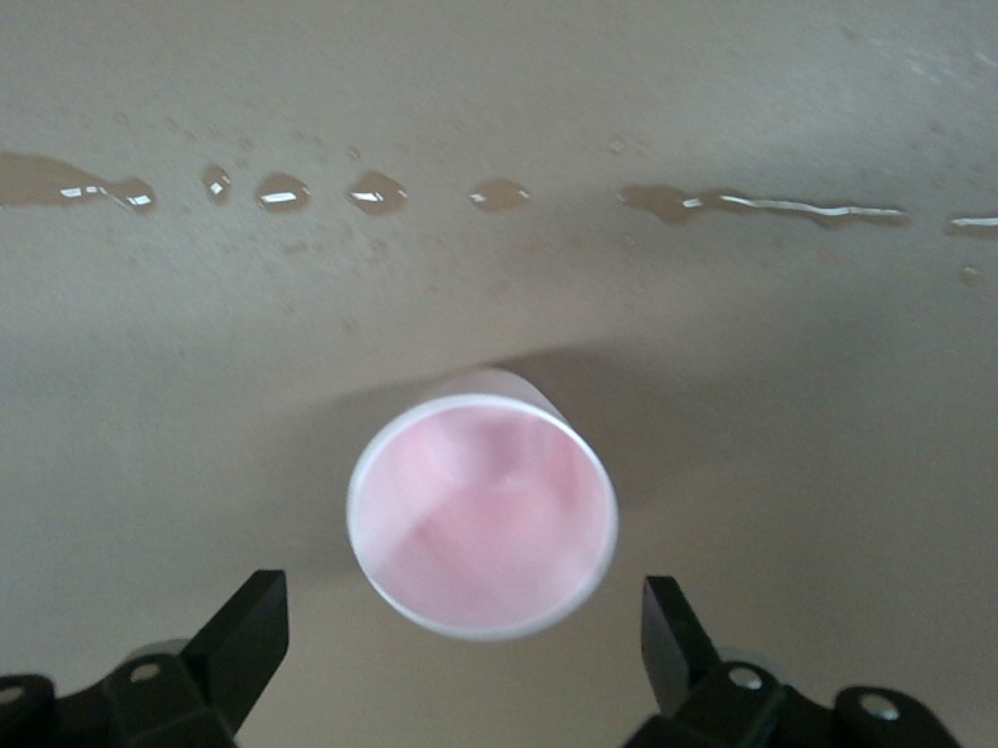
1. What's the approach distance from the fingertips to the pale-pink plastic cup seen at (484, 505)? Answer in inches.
3.6
